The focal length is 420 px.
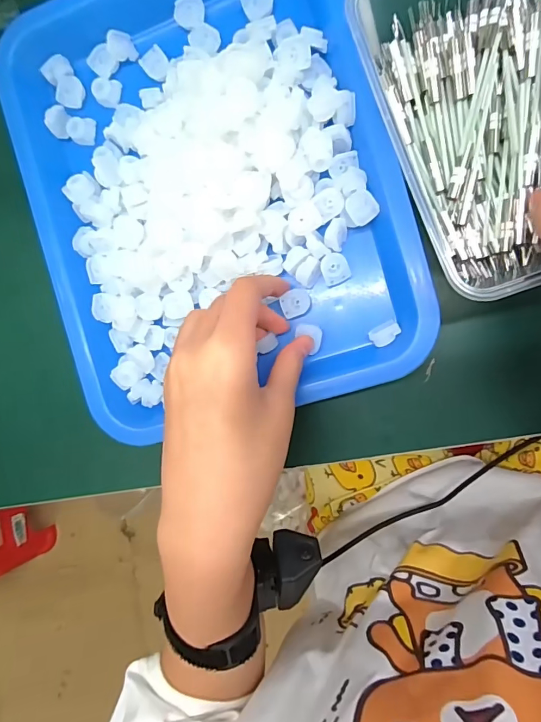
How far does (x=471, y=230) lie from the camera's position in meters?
0.22

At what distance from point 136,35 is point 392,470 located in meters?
0.45

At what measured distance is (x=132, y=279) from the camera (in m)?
0.28

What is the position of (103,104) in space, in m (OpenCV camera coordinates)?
(-0.113, -0.174, 0.289)

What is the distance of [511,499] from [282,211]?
0.36m

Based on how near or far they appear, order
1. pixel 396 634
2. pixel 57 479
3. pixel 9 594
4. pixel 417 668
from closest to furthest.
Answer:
pixel 417 668, pixel 396 634, pixel 57 479, pixel 9 594

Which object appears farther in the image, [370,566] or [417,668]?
[370,566]

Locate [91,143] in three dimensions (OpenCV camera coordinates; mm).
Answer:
(-123, -150, 295)

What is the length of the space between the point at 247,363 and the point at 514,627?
0.23 meters

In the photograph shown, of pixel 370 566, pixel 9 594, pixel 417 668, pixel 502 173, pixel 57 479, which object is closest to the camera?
pixel 502 173

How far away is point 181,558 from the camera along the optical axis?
0.20m

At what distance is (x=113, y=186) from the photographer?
0.918 ft

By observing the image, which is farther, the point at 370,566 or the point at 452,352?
the point at 370,566

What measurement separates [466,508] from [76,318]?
391 mm

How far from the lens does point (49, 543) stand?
1199mm

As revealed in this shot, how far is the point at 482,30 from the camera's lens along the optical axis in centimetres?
21.5

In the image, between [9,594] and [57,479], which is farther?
[9,594]

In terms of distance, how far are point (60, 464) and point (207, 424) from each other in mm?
325

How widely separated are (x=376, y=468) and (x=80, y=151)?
40.8 centimetres

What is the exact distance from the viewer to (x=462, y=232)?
224 millimetres

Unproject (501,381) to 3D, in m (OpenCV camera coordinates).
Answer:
(0.141, 0.012, 0.252)

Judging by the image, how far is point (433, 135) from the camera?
0.22 meters

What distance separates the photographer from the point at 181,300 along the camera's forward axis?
0.896ft
